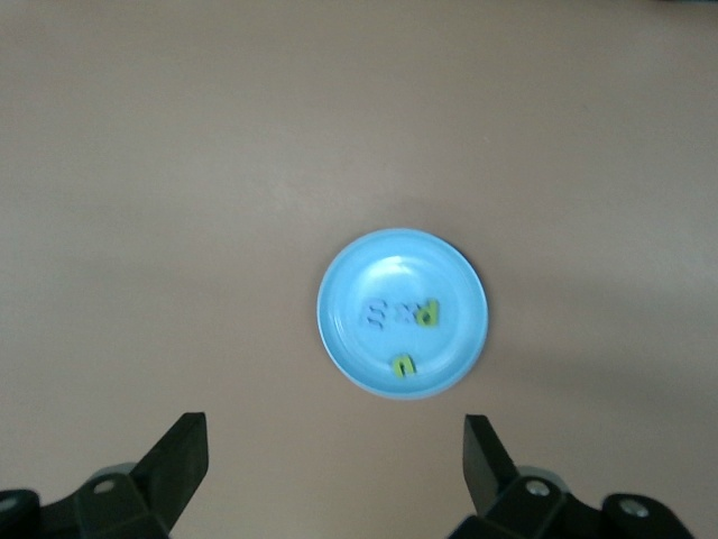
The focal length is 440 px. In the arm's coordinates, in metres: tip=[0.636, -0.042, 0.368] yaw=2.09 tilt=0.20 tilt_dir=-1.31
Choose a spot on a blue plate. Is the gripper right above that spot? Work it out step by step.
Blue plate: at (402, 311)
Spot straight below the gripper: (413, 314)
Error right in the image ≈ -0.013 m
Error up in the image ≈ 0.003 m
Image right, in the arm's axes = (cos(yaw), sin(yaw)) = (cos(2.09), sin(2.09)) = (-0.496, 0.868)
Image up, in the arm's axes = (-sin(yaw), cos(yaw)) = (-0.868, -0.496)
Move = error right × image right + error up × image up = -0.013 × (-0.496, 0.868) + 0.003 × (-0.868, -0.496) = (0.004, -0.013) m
New position = tip + move = (0.636, -0.042) + (0.004, -0.013) = (0.640, -0.055) m
Length of the move = √(0.004² + (-0.013)²) = 0.014 m
Lined up (within 0.02 m)? 0.014 < 0.02, so yes
